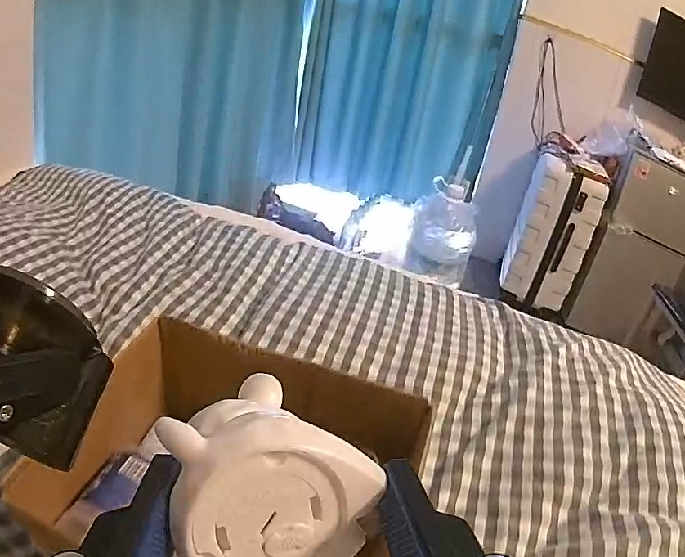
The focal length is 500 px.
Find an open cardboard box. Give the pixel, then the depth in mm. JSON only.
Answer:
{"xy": [349, 403], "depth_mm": 352}

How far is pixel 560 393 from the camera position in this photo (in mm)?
449

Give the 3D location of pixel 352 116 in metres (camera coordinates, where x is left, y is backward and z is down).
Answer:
(-0.062, -2.352, -0.781)

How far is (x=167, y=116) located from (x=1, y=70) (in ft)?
2.361

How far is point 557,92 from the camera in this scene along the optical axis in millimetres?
1981

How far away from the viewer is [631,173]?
1664mm

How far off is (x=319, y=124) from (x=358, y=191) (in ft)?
1.264

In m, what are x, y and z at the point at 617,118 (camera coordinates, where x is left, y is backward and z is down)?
(-1.223, -1.916, -0.731)

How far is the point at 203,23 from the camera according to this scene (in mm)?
1417

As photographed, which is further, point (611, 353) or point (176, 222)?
point (176, 222)

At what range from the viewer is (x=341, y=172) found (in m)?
2.485

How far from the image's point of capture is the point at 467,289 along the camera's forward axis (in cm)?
205.5

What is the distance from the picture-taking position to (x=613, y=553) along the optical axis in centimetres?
27.4

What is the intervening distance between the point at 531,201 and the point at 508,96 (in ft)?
1.787

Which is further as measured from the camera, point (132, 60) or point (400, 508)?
point (132, 60)

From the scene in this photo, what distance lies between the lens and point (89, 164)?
1159 mm

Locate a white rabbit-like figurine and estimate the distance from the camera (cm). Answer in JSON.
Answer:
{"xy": [267, 518], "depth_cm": 9.7}

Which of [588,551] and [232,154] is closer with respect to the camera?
[588,551]

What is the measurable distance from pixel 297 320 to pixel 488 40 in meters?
2.036
